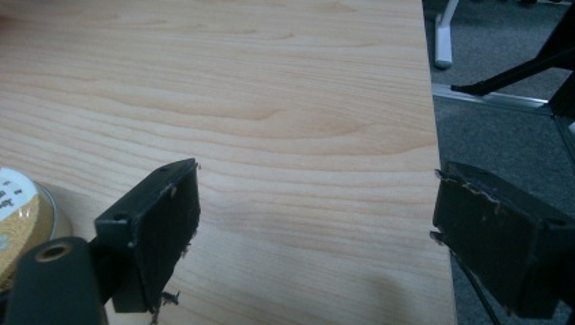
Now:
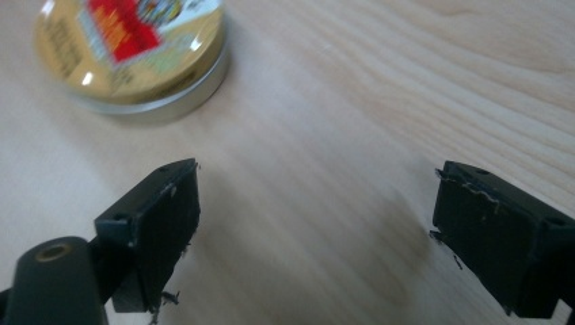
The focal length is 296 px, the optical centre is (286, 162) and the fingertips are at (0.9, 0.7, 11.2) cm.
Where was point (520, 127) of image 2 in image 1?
[349, 182]
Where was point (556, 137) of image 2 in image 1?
[376, 178]
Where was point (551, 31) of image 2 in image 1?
[338, 104]
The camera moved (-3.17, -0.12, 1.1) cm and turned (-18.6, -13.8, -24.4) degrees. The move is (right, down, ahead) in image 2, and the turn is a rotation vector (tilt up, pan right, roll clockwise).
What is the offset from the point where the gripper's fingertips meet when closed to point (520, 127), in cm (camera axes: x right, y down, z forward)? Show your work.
Match in image 1: (349, 182)
Lens distortion: small
Without the rotation = (349, 182) rotated by (18.6, 13.8, 24.4) degrees = (435, 128)
Shift in x = 435 - 520 = -85 px
Pixels from centre = 435 - 286 = 149 px
Depth = (focal length × move right - pixels from centre × move ahead) / shift = (296 × (-3.17) - 149 × 1.1) / (-85) = (-938.32 - 163.9) / (-85) = -1102.22 / (-85) = 13.0 cm
Right of the camera = (x - centre x) × depth / focal length = (520 - 286) × 13.0 / 296 = 10.3 cm
Down from the camera = (y - centre y) × depth / focal length = (127 - 162) × 13.0 / 296 = -1.5 cm
From the fingertips = (right, down, depth) - fingertips = (10.3, -1.5, 13.0) - (0.9, 0.7, 11.2) = (9.4, -2.2, 1.8) cm
Between the fingers? no
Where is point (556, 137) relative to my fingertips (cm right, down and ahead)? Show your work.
Match in image 1: (376, 178)
Lens distortion: small
Without the rotation = (376, 178) rotated by (18.6, 13.8, 24.4) degrees = (466, 137)
Shift in x = 466 - 556 = -90 px
Pixels from centre = 466 - 286 = 180 px
Depth = (focal length × move right - pixels from centre × move ahead) / shift = (296 × (-3.17) - 180 × 1.1) / (-90) = (-938.32 - 198) / (-90) = -1136.32 / (-90) = 12.6 cm
Right of the camera = (x - centre x) × depth / focal length = (556 - 286) × 12.6 / 296 = 11.5 cm
Down from the camera = (y - centre y) × depth / focal length = (137 - 162) × 12.6 / 296 = -1.1 cm
From the fingertips = (right, down, depth) - fingertips = (11.5, -1.1, 12.6) - (0.9, 0.7, 11.2) = (10.6, -1.8, 1.4) cm
Between the fingers? no
